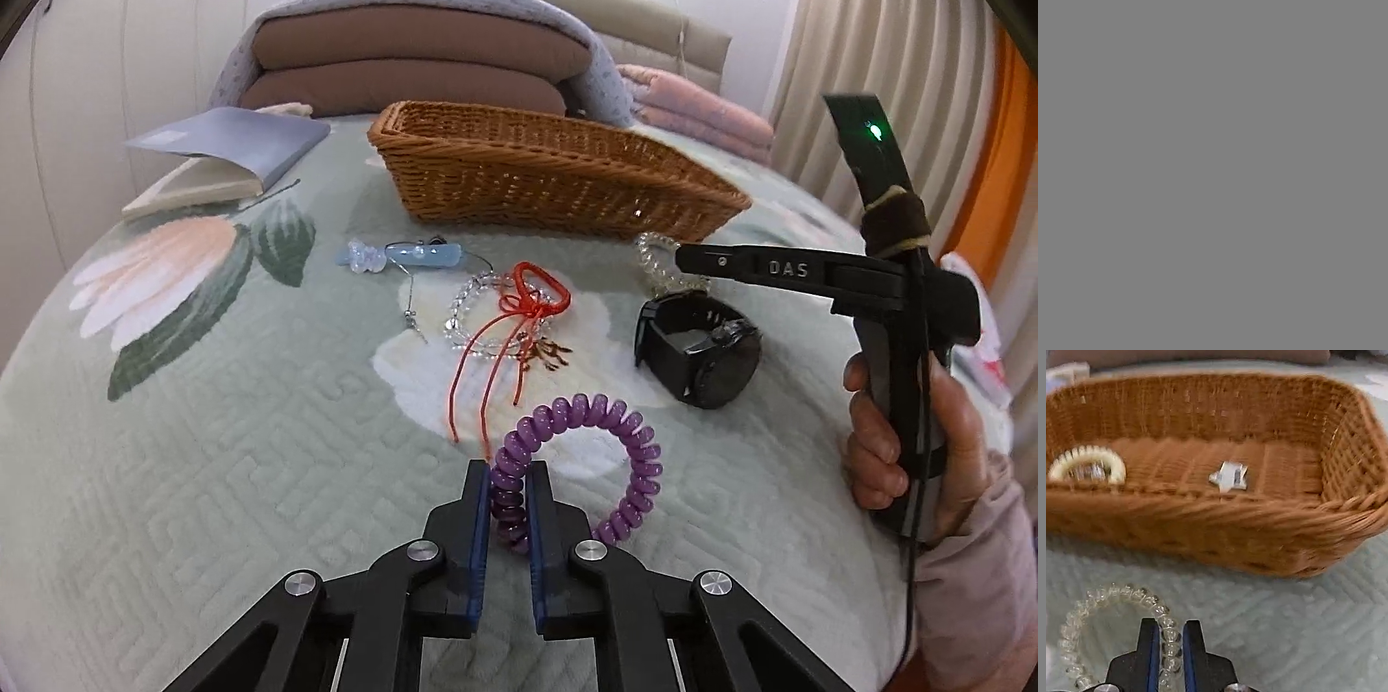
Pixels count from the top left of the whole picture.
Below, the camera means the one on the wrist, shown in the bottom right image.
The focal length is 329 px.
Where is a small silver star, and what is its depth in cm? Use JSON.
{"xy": [1228, 477], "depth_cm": 18.9}
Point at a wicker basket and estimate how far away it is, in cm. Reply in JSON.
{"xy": [1348, 521], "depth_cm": 10.1}
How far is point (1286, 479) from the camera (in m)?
0.208
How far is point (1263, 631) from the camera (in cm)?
14.5
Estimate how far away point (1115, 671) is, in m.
0.091
